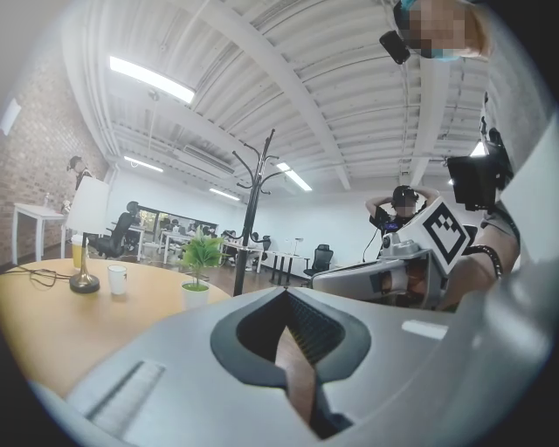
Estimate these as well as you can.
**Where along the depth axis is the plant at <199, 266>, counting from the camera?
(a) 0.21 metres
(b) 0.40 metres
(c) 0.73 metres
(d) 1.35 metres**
(b) 0.40 metres

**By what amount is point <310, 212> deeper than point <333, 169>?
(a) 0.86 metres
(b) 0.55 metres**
(a) 0.86 metres

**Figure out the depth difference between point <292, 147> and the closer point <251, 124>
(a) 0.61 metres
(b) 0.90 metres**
(a) 0.61 metres

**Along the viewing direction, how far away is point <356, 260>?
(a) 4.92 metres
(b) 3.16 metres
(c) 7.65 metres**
(b) 3.16 metres

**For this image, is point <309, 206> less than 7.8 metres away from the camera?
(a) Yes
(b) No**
(a) Yes

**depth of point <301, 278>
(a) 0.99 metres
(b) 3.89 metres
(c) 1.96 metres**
(b) 3.89 metres

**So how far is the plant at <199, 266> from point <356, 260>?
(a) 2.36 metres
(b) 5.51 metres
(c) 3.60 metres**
(c) 3.60 metres

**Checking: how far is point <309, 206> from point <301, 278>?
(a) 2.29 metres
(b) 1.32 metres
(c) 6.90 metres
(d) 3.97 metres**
(a) 2.29 metres

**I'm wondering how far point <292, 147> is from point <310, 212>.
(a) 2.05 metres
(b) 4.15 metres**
(a) 2.05 metres

